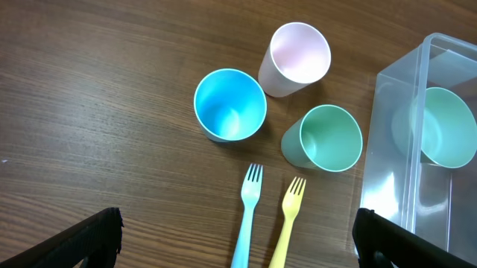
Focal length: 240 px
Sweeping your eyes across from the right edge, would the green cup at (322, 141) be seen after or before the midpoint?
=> before
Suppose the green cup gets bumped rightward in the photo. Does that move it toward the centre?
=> no
